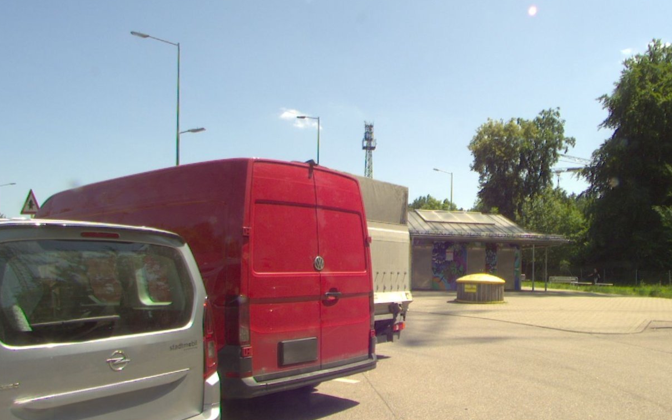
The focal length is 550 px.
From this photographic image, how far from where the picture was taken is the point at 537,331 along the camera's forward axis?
12575mm

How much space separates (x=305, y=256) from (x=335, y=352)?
102 cm

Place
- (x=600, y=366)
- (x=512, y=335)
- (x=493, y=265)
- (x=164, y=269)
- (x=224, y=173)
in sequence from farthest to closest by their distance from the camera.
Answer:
1. (x=493, y=265)
2. (x=512, y=335)
3. (x=600, y=366)
4. (x=224, y=173)
5. (x=164, y=269)

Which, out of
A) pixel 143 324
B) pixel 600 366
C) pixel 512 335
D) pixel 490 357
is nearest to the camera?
pixel 143 324

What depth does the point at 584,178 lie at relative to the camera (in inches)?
1985

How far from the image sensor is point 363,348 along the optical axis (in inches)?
235

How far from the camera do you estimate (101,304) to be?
3526mm

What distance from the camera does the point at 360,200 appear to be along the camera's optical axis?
6.22 m

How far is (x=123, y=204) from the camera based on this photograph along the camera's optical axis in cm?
656

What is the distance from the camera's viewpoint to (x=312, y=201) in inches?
222

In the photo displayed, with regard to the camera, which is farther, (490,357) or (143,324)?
(490,357)

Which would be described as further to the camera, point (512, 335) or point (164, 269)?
point (512, 335)

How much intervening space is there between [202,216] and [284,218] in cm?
80

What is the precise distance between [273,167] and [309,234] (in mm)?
715

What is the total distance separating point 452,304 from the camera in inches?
785

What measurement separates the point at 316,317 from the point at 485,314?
12.7 metres

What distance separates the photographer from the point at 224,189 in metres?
5.35

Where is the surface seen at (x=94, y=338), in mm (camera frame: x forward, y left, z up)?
(3351, 1398, -727)

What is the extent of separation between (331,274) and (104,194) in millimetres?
3090

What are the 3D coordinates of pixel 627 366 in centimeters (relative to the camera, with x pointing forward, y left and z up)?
(774, -448, -231)

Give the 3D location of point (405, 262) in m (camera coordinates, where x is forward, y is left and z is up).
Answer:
(9.36, -1.20, -0.86)

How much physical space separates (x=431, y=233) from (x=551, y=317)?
11839 mm

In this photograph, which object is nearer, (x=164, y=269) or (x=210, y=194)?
(x=164, y=269)
